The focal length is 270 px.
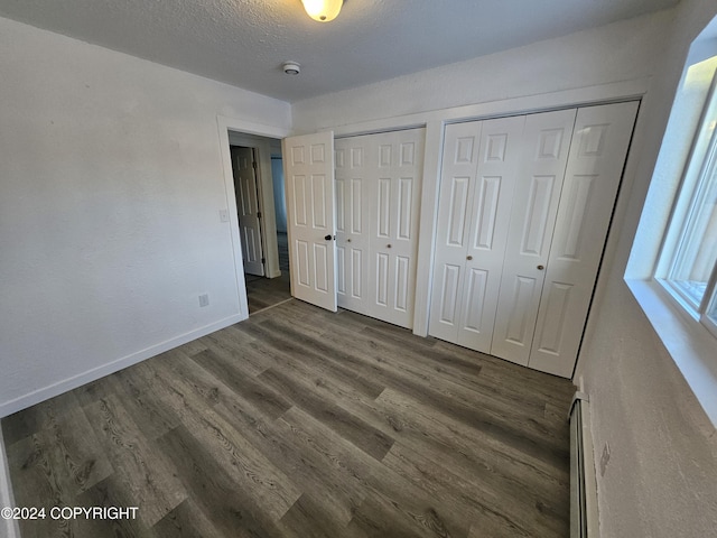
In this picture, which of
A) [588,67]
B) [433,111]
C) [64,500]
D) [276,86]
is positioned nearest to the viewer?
[64,500]

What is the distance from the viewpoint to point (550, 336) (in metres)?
2.01

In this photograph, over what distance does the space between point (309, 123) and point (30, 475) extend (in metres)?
3.24

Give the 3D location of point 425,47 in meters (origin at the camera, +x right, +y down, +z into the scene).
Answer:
(0.45, -1.48, 1.78)

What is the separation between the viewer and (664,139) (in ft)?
3.82

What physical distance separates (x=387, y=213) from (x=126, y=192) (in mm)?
2111

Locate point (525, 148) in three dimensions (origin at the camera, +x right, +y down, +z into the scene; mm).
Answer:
(1163, -837, 1847)

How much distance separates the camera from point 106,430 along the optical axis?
158 cm

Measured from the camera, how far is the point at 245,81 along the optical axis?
7.77 ft

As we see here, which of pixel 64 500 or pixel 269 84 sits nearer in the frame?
pixel 64 500

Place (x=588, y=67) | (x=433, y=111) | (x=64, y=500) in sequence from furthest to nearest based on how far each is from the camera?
1. (x=433, y=111)
2. (x=588, y=67)
3. (x=64, y=500)

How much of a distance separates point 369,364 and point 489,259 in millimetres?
1292

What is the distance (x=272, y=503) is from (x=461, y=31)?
8.95ft

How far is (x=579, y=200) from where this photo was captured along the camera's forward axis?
1744mm

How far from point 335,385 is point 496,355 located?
1383 mm

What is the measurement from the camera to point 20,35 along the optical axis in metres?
1.54

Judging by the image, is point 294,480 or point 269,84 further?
point 269,84

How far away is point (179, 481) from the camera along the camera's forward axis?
1.31m

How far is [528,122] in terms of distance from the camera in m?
1.82

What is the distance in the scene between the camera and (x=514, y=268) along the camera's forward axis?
2.04 meters

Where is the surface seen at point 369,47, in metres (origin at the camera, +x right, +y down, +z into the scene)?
(0.07, -1.49, 1.79)

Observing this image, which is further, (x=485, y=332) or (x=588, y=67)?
(x=485, y=332)

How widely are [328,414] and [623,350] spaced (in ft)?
5.04
